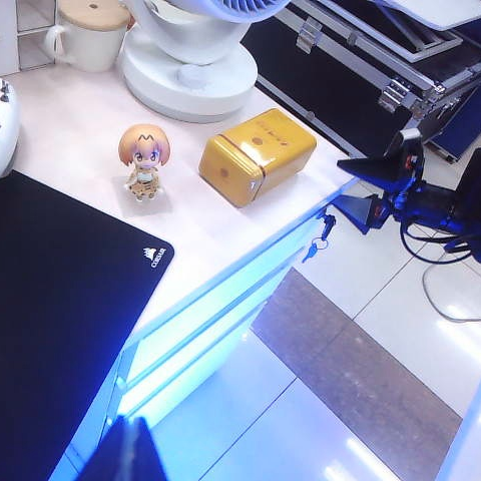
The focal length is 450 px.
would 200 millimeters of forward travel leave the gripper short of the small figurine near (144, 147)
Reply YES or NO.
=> YES
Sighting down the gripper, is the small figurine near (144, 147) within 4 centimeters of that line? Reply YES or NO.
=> NO
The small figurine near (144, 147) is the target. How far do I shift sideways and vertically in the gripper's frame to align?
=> 26 millimeters to the left and 65 millimeters down
